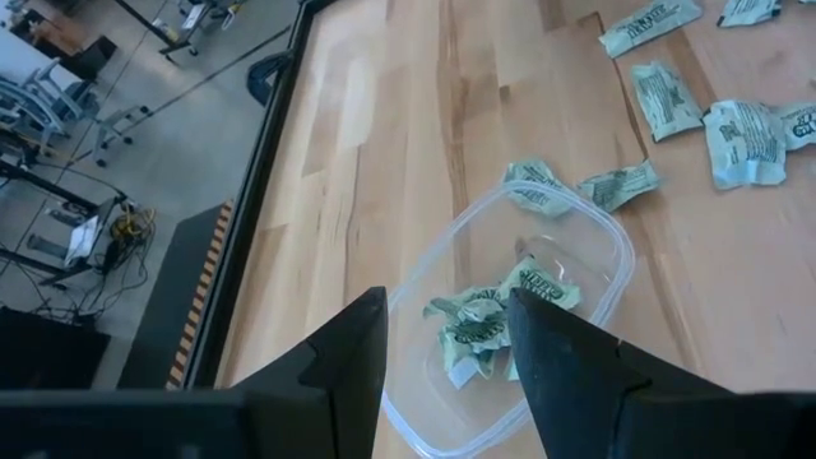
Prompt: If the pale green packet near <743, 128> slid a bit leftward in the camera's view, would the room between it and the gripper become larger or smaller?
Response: smaller

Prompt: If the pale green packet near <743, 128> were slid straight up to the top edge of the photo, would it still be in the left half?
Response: no

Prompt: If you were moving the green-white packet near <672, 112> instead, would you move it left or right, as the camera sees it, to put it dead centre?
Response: left

